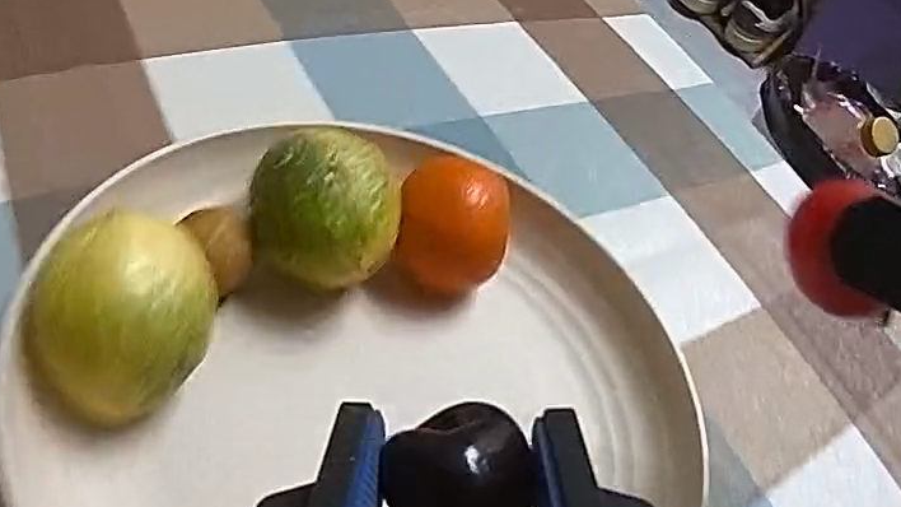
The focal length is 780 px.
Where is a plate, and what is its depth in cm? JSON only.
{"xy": [606, 306], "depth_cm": 26.1}
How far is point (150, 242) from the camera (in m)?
0.181
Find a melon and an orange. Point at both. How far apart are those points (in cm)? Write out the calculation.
Melon: at (118, 315), depth ≈ 16.9 cm
Orange: at (456, 226), depth ≈ 23.8 cm
Gap across the image ≈ 8.1 cm
Depth gap = 23.8 − 16.9 = 6.9 cm
Distance = √(gap across the image² + depth gap²) = √(8.1² + 6.9²) = 10.6 cm
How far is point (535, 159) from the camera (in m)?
0.333
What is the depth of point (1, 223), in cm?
22.6
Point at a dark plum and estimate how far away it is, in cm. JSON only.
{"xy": [456, 480], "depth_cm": 11.7}
